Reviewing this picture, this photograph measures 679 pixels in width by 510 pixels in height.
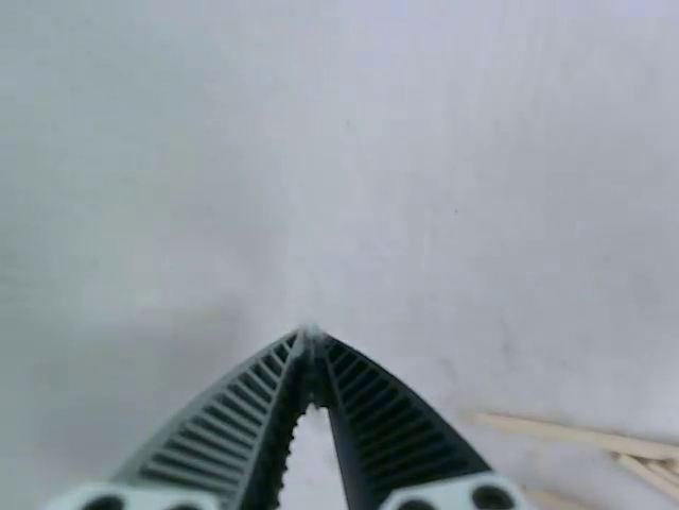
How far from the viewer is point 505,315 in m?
0.157

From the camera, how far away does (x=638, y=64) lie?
0.436 feet

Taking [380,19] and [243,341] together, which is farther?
[243,341]

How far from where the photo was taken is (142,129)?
0.461 feet

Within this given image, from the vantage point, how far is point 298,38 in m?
0.132

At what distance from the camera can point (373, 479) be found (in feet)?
0.276

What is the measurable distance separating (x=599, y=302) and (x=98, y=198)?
161 millimetres

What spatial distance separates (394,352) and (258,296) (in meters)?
0.049

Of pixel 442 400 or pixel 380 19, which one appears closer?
pixel 380 19

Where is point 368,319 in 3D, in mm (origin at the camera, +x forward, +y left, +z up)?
(158, -9, -21)

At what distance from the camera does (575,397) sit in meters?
0.166

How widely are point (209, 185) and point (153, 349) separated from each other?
60mm

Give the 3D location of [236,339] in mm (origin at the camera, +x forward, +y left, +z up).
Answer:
(161, 35, -28)

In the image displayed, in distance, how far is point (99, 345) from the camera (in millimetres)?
162

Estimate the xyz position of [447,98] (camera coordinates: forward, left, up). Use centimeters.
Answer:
(13.6, -3.0, 4.5)

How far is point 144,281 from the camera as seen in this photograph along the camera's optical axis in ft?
0.508

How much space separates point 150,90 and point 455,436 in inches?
4.74

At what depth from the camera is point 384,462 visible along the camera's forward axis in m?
0.087

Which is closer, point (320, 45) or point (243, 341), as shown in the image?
point (320, 45)

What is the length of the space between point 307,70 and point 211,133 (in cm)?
3.3

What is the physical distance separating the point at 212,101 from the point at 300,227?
0.146 ft
